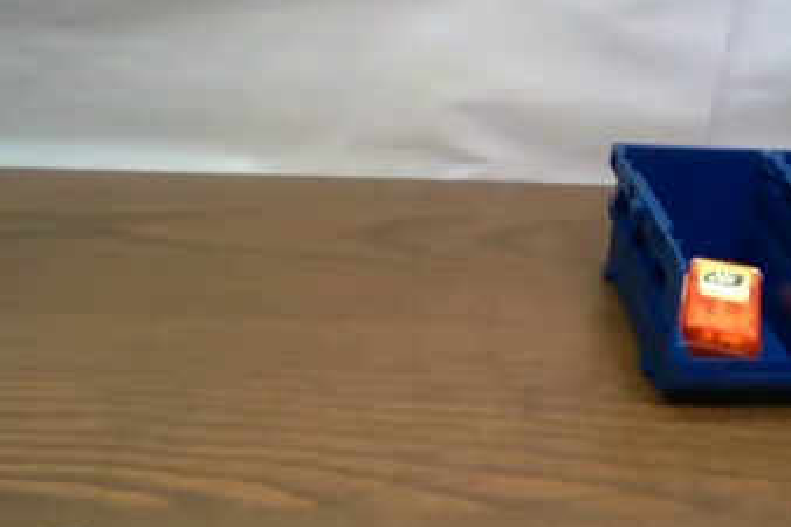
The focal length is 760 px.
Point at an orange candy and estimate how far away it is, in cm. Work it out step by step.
Pixel: (719, 291)
Edges: (682, 305), (760, 309)
Apparent span = sqrt((760 - 682)**2 + (309 - 305)**2) = 78 px
True span ~ 3.9 cm
Distance = focal length * true span / apparent span = 760 * 3.9 / 78 = 38.0 cm
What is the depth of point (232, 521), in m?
0.315
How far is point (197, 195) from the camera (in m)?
0.578
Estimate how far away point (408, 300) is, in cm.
46.5
